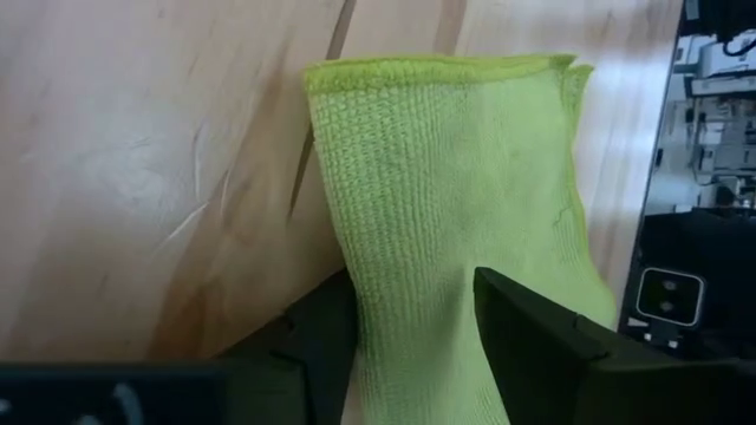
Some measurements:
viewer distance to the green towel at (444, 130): 102 mm
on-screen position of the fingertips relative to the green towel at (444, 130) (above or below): Below
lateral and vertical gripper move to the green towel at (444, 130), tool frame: Right 7 mm, up 42 mm
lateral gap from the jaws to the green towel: Right 7 mm
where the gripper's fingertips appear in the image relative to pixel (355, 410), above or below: Above
